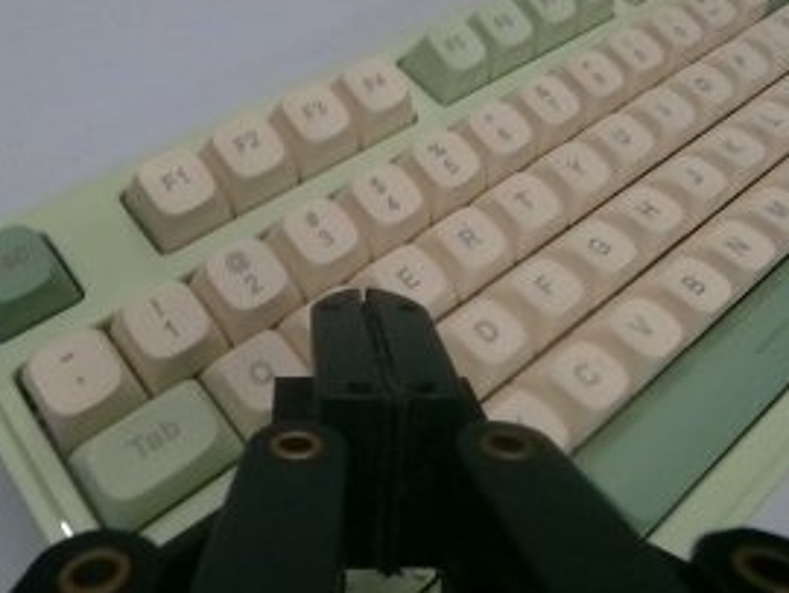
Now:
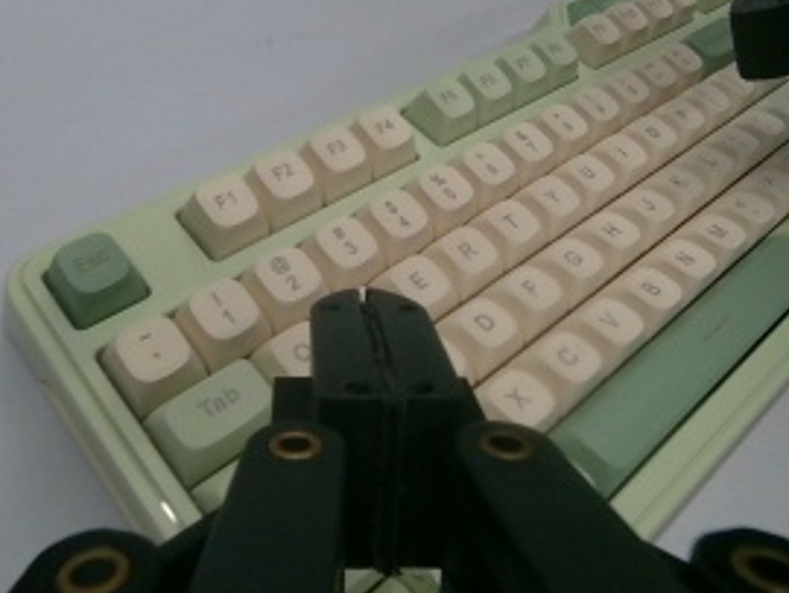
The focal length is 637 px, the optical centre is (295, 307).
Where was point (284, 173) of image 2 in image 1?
[249, 145]
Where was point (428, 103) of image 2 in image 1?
[429, 52]
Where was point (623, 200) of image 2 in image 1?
[662, 170]
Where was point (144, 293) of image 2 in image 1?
[76, 297]
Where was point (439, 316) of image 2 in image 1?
[437, 319]
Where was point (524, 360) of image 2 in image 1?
[533, 379]
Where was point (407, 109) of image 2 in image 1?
[405, 60]
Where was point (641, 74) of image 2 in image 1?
[692, 10]
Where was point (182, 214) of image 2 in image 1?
[127, 197]
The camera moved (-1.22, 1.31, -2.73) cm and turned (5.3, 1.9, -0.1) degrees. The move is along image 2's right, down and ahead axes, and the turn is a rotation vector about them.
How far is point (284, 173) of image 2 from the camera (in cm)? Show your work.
Same point in image 1: (249, 145)
Lens distortion: small
Corrected for the turn = (249, 145) rotated by (-5.3, -1.9, 0.1) degrees = (229, 206)
Disparity in x = 229 - 284 = -55 px
Pixels from centre = 229 - 295 = -66 px
Depth = (focal length * move right - pixels from centre * move ahead) / disparity = (637 * (-1.22) - (-66) * (-2.73)) / (-55) = (-777.14 - 180.18) / (-55) = -957.32 / (-55) = 17.4 cm
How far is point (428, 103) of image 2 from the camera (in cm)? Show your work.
Same point in image 1: (429, 52)
Lens distortion: small
Corrected for the turn = (429, 52) rotated by (-5.3, -1.9, 0.1) degrees = (404, 120)
Disparity in x = 404 - 428 = -24 px
Pixels from centre = 404 - 295 = 109 px
Depth = (focal length * move right - pixels from centre * move ahead) / disparity = (637 * (-1.22) - 109 * (-2.73)) / (-24) = (-777.14 - (-297.57)) / (-24) = -479.57 / (-24) = 20.0 cm
